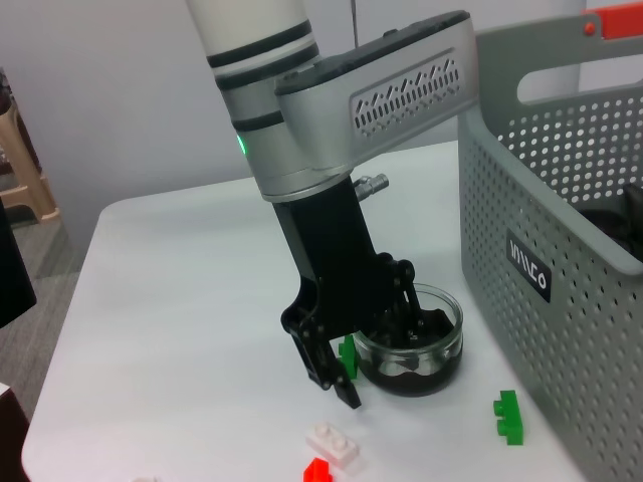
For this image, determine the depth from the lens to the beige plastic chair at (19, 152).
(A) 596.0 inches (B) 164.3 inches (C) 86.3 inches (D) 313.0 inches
(C) 86.3 inches
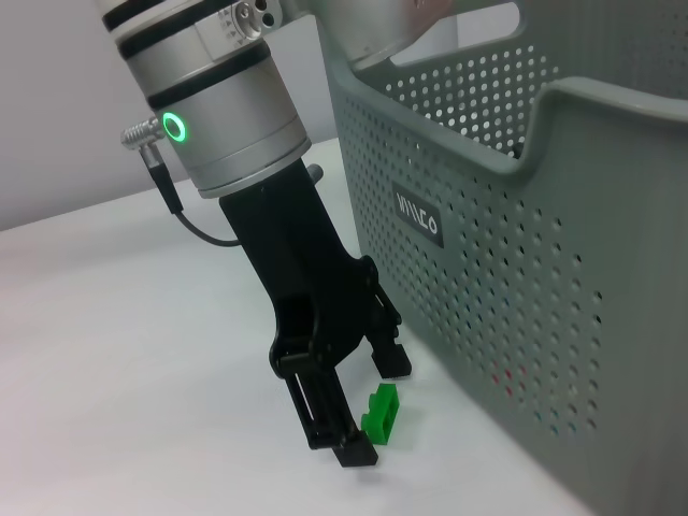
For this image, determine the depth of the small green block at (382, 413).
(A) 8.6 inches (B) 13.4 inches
(B) 13.4 inches
